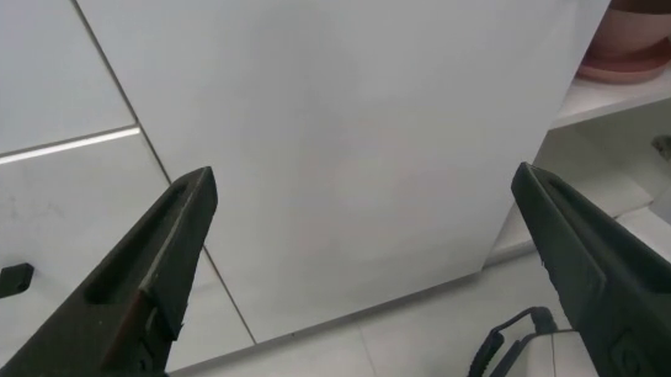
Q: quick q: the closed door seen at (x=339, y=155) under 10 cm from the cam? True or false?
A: false
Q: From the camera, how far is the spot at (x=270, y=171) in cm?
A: ~33.4 cm
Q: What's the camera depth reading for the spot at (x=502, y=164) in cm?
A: ~44.4 cm
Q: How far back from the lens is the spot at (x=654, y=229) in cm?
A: ~76.9 cm
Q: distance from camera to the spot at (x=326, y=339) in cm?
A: ~71.2 cm
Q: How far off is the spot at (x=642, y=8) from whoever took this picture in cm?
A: ~54.2 cm
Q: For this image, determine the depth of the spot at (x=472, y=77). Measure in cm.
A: ~32.7 cm
